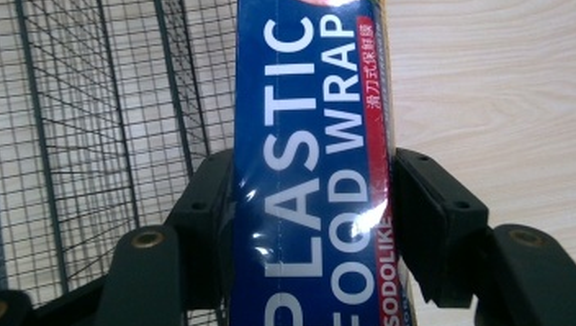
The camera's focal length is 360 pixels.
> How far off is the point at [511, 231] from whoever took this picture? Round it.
7cm.
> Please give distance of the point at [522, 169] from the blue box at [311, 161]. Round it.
38cm.
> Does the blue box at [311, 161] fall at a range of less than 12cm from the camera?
Yes.
